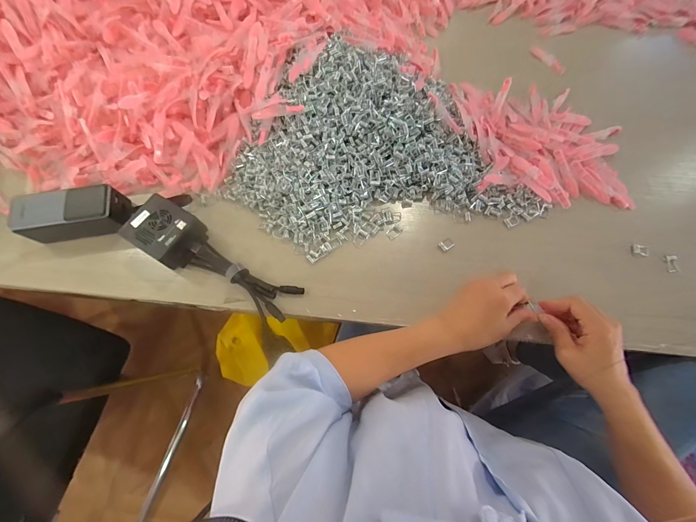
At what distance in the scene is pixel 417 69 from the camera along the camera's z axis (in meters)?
0.535

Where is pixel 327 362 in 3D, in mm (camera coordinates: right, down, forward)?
(-22, 108, 329)

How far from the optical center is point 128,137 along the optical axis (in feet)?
1.537

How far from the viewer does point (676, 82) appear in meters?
0.566

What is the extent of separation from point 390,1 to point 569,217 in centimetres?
51.0

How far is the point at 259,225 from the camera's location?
450 mm

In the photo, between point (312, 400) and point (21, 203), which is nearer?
point (312, 400)

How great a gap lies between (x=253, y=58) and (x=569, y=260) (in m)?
0.542

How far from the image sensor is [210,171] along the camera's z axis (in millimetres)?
468

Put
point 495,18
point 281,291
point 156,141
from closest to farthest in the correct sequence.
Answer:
point 281,291 < point 156,141 < point 495,18

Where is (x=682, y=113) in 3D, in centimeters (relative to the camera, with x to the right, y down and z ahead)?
(59.5, -26.2, 55.1)

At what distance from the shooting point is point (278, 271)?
432 mm

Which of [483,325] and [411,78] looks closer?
[483,325]

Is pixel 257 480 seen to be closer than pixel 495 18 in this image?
Yes

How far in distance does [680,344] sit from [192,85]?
2.465 ft

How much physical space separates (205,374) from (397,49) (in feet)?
3.527

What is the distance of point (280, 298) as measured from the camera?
41.4 cm

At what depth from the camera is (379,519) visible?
0.183m

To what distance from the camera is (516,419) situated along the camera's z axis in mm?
468

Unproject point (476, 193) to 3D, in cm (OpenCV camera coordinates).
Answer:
(18.6, -9.8, 45.0)

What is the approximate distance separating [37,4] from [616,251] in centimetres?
90.4

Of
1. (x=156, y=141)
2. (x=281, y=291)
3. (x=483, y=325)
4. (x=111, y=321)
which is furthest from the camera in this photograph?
(x=111, y=321)

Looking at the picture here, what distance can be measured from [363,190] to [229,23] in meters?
0.347
